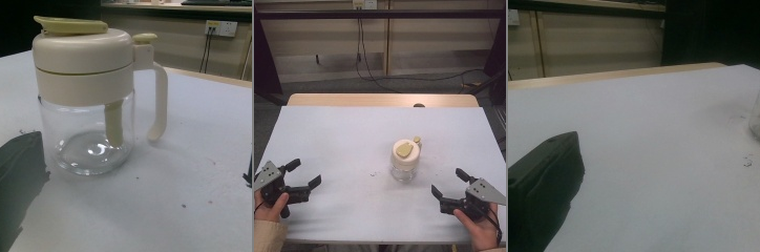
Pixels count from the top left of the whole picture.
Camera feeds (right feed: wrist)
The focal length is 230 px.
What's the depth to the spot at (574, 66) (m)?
1.553 m
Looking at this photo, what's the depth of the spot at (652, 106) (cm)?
36.7 cm
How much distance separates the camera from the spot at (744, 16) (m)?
1.047 m
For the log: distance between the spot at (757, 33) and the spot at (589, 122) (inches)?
39.5 in
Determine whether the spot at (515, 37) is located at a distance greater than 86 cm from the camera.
yes
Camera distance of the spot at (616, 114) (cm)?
33.7 cm
